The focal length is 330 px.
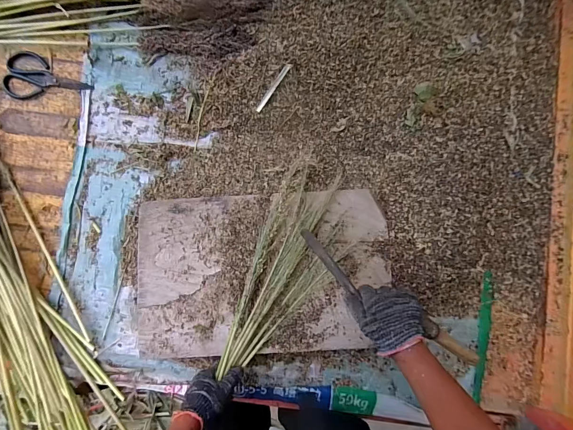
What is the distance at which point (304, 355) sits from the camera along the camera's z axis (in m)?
0.656

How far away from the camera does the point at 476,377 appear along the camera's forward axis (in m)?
0.652

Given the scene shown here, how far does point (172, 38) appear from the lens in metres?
0.697

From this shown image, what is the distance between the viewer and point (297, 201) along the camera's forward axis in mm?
623

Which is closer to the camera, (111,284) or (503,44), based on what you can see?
(111,284)

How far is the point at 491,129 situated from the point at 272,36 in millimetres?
493

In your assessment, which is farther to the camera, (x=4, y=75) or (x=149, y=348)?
(x=4, y=75)

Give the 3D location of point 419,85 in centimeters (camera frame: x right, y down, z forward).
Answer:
(26.7, -26.1, 67.5)

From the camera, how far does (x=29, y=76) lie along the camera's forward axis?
2.309 ft

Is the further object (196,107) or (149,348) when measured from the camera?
(196,107)

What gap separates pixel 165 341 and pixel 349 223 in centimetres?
41.9

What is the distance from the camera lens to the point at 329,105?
0.688 metres

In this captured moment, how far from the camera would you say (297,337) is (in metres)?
0.616

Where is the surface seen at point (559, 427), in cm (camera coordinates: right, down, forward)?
(46.3, 36.2, 58.0)

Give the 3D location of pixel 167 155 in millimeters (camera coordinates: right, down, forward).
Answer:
(-255, -128, 687)

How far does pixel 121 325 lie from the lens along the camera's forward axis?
0.650m

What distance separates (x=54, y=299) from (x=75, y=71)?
0.498 meters

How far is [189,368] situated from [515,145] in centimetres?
80.6

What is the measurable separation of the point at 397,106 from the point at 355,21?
19.2cm

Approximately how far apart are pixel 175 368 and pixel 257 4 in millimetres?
780

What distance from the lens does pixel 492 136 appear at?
68.9cm
